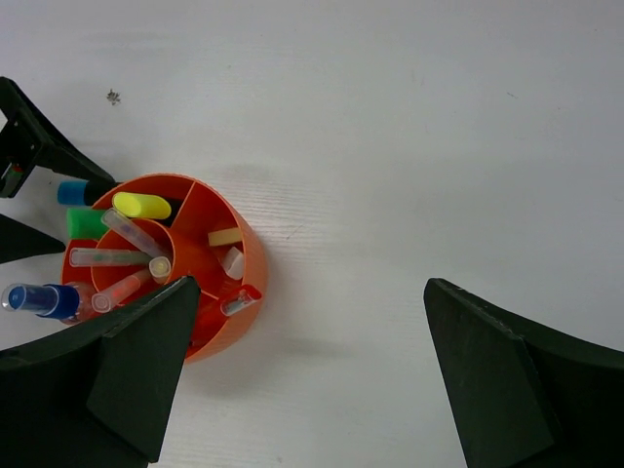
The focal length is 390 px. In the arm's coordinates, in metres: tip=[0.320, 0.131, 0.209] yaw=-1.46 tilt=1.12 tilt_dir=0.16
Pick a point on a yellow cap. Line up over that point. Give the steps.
Yellow cap: at (135, 205)
Spot straight below the gripper: (338, 313)
Error right in the picture ≈ -0.129 m
Error up in the picture ≈ 0.066 m
Picture right, in the arm's axes = (cos(yaw), sin(yaw)) = (cos(-1.46), sin(-1.46)) = (0.111, -0.994)
Picture up, in the arm's axes = (-sin(yaw), cos(yaw)) = (0.994, 0.111)
Move = error right × picture right + error up × picture up = -0.129 × (0.111, -0.994) + 0.066 × (0.994, 0.111) = (0.051, 0.136) m
New position = tip + move = (0.320, 0.131) + (0.051, 0.136) = (0.371, 0.267) m
Length of the move = √(0.051² + 0.136²) = 0.145 m
Lined up to begin with (within 0.02 m)? 0.145 ≥ 0.02, so no
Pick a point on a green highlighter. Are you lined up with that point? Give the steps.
Green highlighter: at (85, 224)
Spot straight below the gripper: (338, 313)
Error right in the picture ≈ -0.184 m
Error up in the picture ≈ 0.062 m
Picture right, in the arm's axes = (cos(yaw), sin(yaw)) = (cos(-1.46), sin(-1.46)) = (0.111, -0.994)
Picture up, in the arm's axes = (-sin(yaw), cos(yaw)) = (0.994, 0.111)
Move = error right × picture right + error up × picture up = -0.184 × (0.111, -0.994) + 0.062 × (0.994, 0.111) = (0.041, 0.190) m
New position = tip + move = (0.320, 0.131) + (0.041, 0.190) = (0.361, 0.321) m
Length of the move = √(0.041² + 0.190²) = 0.194 m
Lined up (within 0.02 m)? 0.194 ≥ 0.02, so no
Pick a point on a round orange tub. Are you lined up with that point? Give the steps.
Round orange tub: at (205, 214)
Spot straight below the gripper: (338, 313)
Error right in the picture ≈ -0.104 m
Error up in the picture ≈ 0.077 m
Picture right, in the arm's axes = (cos(yaw), sin(yaw)) = (cos(-1.46), sin(-1.46)) = (0.111, -0.994)
Picture up, in the arm's axes = (-sin(yaw), cos(yaw)) = (0.994, 0.111)
Move = error right × picture right + error up × picture up = -0.104 × (0.111, -0.994) + 0.077 × (0.994, 0.111) = (0.065, 0.112) m
New position = tip + move = (0.320, 0.131) + (0.065, 0.112) = (0.385, 0.243) m
Length of the move = √(0.065² + 0.112²) = 0.129 m
Lined up (within 0.02 m)? 0.129 ≥ 0.02, so no
